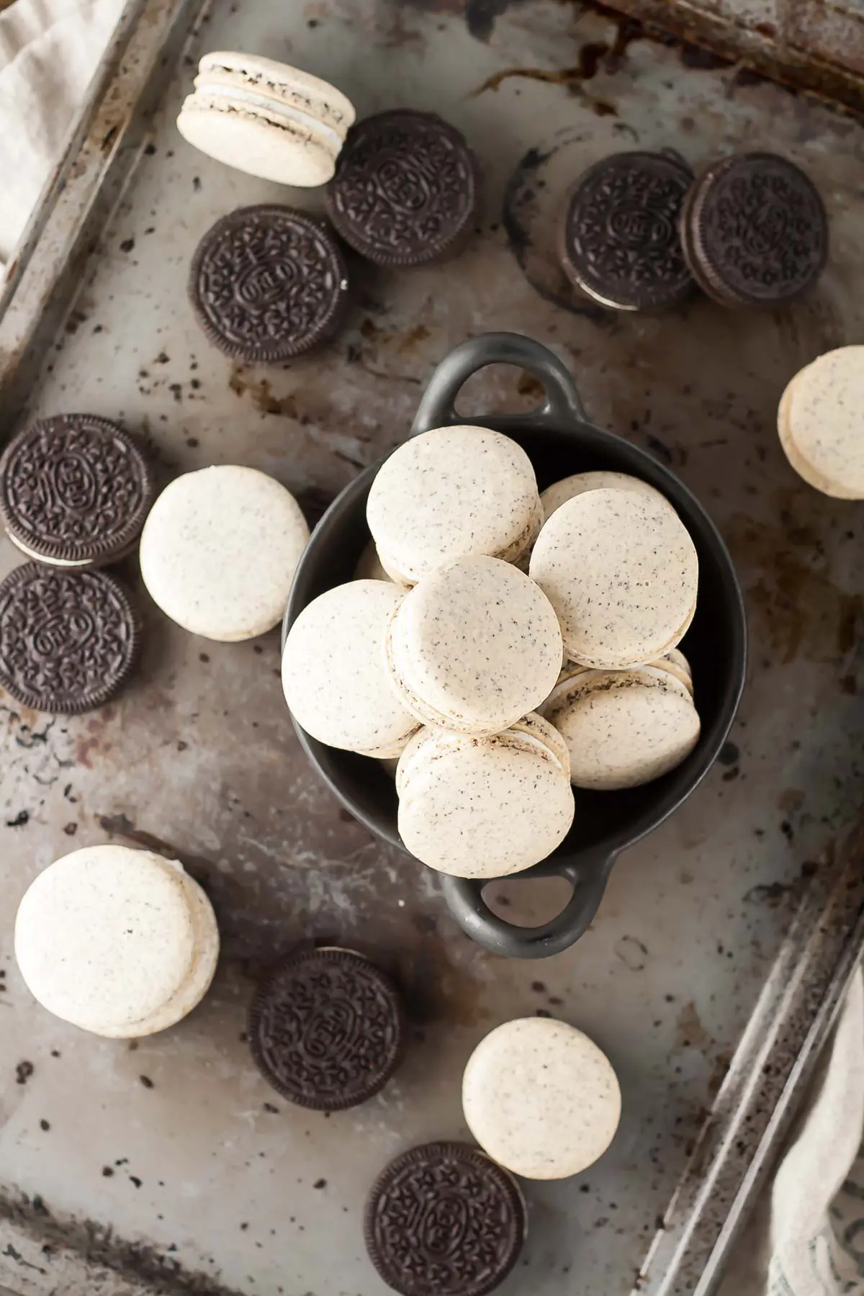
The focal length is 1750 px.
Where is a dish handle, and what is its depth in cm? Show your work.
Location: (500, 354)
Opposite edges: (426, 388), (573, 381)
Apparent span = sqrt((573 - 426)**2 + (388 - 381)**2) = 147 px
True span ~ 3.8 cm
Depth = focal length * true span / apparent span = 1750 * 3.8 / 147 = 45.2 cm
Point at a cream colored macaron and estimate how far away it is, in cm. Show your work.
Location: (116, 941)
Opposite edges: (19, 910), (212, 972)
Apparent span = sqrt((212 - 19)**2 + (972 - 910)**2) = 203 px
True span ~ 5.9 cm
Depth = focal length * true span / apparent span = 1750 * 5.9 / 203 = 50.9 cm
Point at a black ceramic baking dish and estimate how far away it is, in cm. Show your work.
Location: (703, 644)
Opposite edges: (515, 333), (567, 945)
Apparent span = sqrt((567 - 515)**2 + (945 - 333)**2) = 614 px
True span ~ 16.1 cm
Depth = focal length * true span / apparent span = 1750 * 16.1 / 614 = 45.9 cm
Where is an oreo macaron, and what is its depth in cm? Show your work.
Location: (617, 577)
Opposite edges: (595, 490), (639, 664)
Apparent span = sqrt((639 - 595)**2 + (664 - 490)**2) = 179 px
True span ~ 4.4 cm
Depth = focal length * true span / apparent span = 1750 * 4.4 / 179 = 43.0 cm
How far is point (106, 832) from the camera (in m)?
0.525
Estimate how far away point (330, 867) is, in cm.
52.4
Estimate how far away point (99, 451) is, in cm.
51.6
